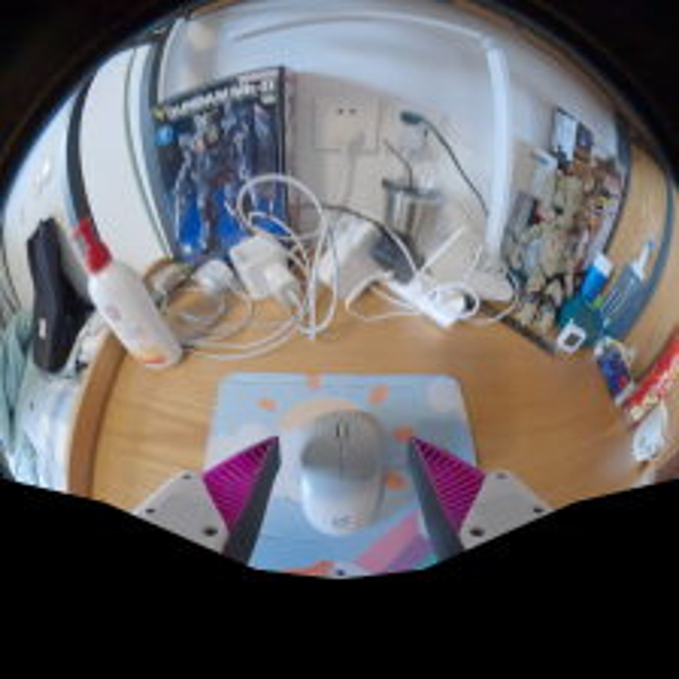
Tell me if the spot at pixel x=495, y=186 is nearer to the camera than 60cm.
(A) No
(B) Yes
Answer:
B
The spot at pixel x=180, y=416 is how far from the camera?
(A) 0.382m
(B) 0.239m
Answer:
B
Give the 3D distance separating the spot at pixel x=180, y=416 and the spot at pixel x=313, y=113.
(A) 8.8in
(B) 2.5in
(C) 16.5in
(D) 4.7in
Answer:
C
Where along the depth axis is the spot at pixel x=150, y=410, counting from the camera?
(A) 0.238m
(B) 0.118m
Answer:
A
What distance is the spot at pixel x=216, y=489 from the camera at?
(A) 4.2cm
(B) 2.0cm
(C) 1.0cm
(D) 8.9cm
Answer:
D
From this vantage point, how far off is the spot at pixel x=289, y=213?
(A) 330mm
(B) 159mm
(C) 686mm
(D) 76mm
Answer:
A
